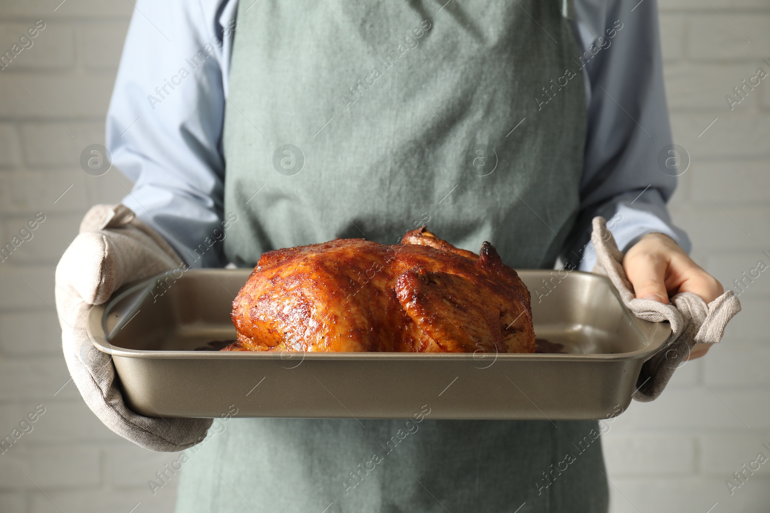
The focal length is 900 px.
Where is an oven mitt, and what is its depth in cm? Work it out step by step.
Pixel: (95, 283)
Endpoints: (95, 207), (138, 444)
Size in pixels = √((138 - 95)² + (444 - 207)²) = 241 px
Physical size ≈ 17.2 cm
Depth = focal length × physical size / size in pixels = 900 × 17.2 / 241 = 64.2 cm
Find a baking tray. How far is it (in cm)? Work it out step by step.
Pixel: (369, 380)
Endpoints: (92, 338), (642, 361)
Size in pixels = √((642 - 92)² + (361 - 338)²) = 550 px
Physical size ≈ 34.3 cm
Depth = focal length × physical size / size in pixels = 900 × 34.3 / 550 = 56.1 cm
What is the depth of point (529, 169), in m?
0.779
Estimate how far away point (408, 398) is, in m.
0.557
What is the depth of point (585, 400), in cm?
56.1
